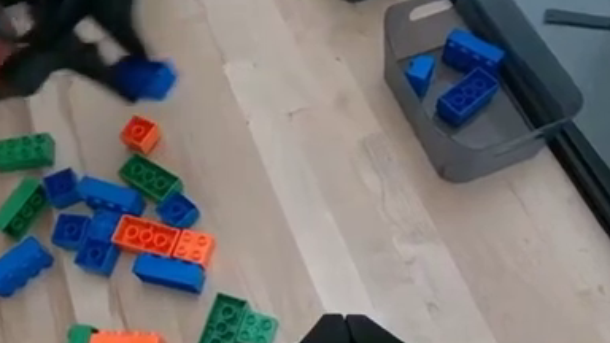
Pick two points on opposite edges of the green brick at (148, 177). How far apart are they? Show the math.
True span ≈ 5.9 cm
Edge pixels: (126, 163), (170, 192)
Span in the image = √((170 - 126)² + (192 - 163)²) = 53 px
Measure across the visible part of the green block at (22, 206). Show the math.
True span ≈ 6.3 cm
Edge pixels: (3, 231), (42, 184)
Span in the image = √((42 - 3)² + (231 - 184)²) = 61 px
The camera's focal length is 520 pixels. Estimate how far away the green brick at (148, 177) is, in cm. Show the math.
Depth = focal length × true span / span in the image = 520 × 5.9 / 53 = 57.9 cm
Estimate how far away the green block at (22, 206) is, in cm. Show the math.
Depth = focal length × true span / span in the image = 520 × 6.3 / 61 = 53.7 cm
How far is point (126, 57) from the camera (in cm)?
44.5
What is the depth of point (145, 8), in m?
0.671
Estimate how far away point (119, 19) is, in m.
0.418
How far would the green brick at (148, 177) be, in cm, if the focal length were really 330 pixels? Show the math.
Depth = focal length × true span / span in the image = 330 × 5.9 / 53 = 36.7 cm
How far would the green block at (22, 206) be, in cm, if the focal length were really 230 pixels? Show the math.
Depth = focal length × true span / span in the image = 230 × 6.3 / 61 = 23.8 cm
